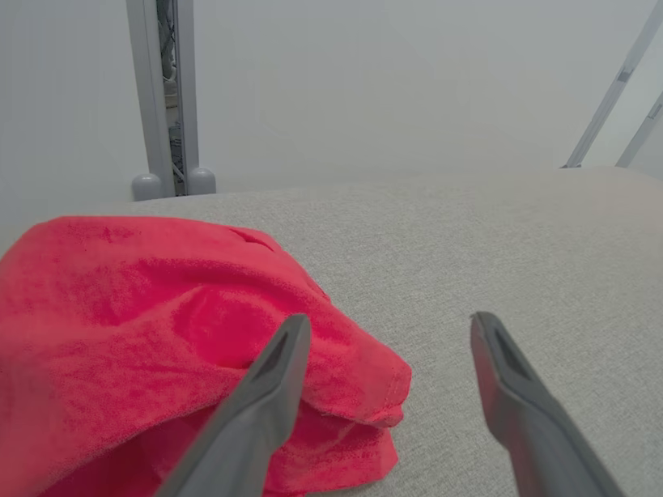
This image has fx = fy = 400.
<question>Give the depth of the metal post at (150,87) relative to the camera. Measure in inches.</question>
<answer>21.8 inches</answer>
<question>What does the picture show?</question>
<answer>A crumpled red cloth lies on a speckled grey surface in front of two grey gripper fingers, with pale panels and metal posts behind.</answer>
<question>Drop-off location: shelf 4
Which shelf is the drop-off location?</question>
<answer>Shelf 4</answer>
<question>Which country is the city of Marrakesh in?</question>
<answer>Morocco</answer>
<question>What's the distance from my viewpoint to point (118,42) (inches)?</question>
<answer>19.9 inches</answer>
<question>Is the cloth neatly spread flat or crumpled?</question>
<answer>Crumpled</answer>
<question>Please report the distance between the lens and point (421,295). Measure in inches.</question>
<answer>10.2 inches</answer>
